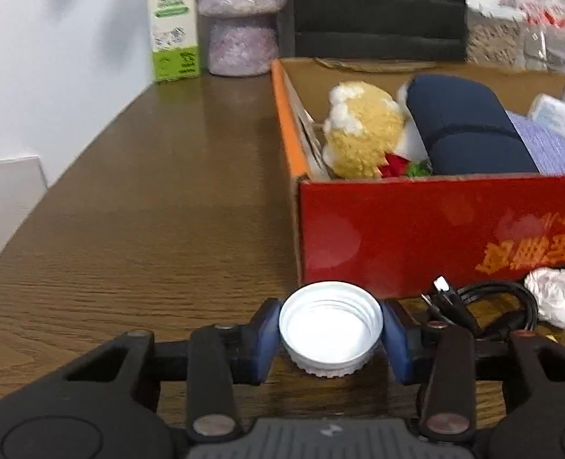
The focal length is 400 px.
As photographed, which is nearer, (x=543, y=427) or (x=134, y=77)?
(x=543, y=427)

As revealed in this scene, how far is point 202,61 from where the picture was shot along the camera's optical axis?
1.998 feet

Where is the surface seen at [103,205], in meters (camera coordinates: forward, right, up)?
(0.285, -0.138, 0.017)

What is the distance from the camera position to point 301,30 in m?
0.522

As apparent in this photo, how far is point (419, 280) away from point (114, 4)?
70.0 centimetres

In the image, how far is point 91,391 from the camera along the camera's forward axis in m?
0.067

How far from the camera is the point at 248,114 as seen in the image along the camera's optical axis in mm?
425

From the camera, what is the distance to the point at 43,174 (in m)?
0.797

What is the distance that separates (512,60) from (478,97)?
1.384 feet

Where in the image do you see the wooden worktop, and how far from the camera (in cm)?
(148, 226), 26.0 cm

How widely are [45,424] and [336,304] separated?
0.353 ft

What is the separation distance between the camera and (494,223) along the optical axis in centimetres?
16.2

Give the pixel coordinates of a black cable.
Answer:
(490, 307)

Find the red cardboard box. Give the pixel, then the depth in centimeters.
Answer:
[443, 226], 16.1 centimeters

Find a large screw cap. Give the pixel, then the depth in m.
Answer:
(330, 327), 0.137 m

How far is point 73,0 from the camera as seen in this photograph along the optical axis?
583mm

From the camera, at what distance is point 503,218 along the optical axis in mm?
160

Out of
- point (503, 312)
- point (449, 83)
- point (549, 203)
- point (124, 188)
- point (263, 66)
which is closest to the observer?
point (549, 203)

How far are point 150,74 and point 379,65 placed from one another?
0.490m

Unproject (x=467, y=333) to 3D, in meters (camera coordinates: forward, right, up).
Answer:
(0.094, 0.048, -0.028)

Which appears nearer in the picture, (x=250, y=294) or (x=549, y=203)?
(x=549, y=203)
